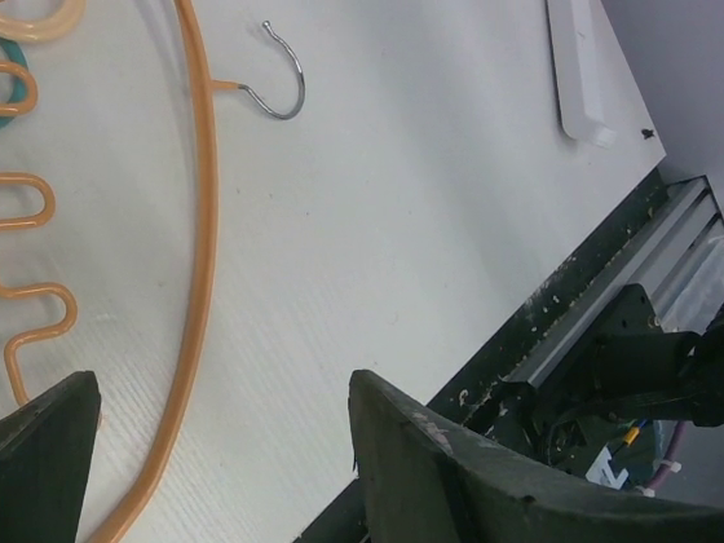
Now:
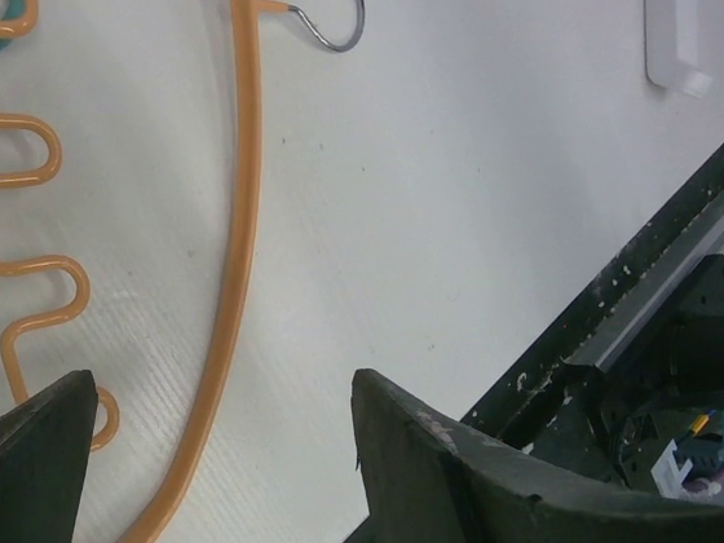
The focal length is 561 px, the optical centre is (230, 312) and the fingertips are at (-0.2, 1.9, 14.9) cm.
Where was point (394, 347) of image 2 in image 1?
[341, 363]
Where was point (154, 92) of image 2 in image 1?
[130, 155]
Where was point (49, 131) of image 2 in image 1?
[45, 185]
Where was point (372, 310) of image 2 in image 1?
[321, 332]
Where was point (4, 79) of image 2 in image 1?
[10, 148]
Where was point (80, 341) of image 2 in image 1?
[69, 355]
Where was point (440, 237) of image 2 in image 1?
[378, 269]
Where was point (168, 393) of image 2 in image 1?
[143, 399]
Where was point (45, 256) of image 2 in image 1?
[41, 283]
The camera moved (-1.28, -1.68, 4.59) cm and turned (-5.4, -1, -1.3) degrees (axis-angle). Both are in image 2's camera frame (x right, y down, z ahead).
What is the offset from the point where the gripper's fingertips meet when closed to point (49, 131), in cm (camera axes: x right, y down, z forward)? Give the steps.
In image 1: (45, 185)
Lens distortion: small
With the camera's turn undone = (45, 185) rotated by (5.4, 1, 1.3) degrees = (55, 125)
Disparity in x = 55 - 49 = 6 px, too small to triangulate
Depth ≈ 19.4 cm
Right of the camera = (x - centre x) · depth / focal length = (49 - 230) · 19.4 / 561 = -6.3 cm
Down from the camera = (y - centre y) · depth / focal length = (131 - 312) · 19.4 / 561 = -6.3 cm
Offset = (right, down, depth) - fingertips = (-6.3, -6.3, 19.4) - (-0.2, 1.9, 14.9) = (-6.1, -8.2, 4.5) cm
Between the fingers? no
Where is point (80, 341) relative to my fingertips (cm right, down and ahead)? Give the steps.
In image 1: (69, 355)
Lens distortion: small
With the camera's turn undone = (69, 355) rotated by (5.4, 1, 1.3) degrees = (80, 298)
Disparity in y = 298 - 341 = -43 px
Pixels from centre = 298 - 312 = -14 px
Depth = (focal length · move down - pixels from centre · move ahead) / disparity = (561 · (-1.68) - (-14) · 4.59) / (-43) = (-942.48 - (-64.26)) / (-43) = -878.22 / (-43) = 20.4 cm
Right of the camera = (x - centre x) · depth / focal length = (80 - 230) · 20.4 / 561 = -5.5 cm
Down from the camera = (y - centre y) · depth / focal length = (341 - 312) · 20.4 / 561 = 1.1 cm
Offset = (right, down, depth) - fingertips = (-5.5, 1.1, 20.4) - (-0.2, 1.9, 14.9) = (-5.3, -0.8, 5.5) cm
Between the fingers? no
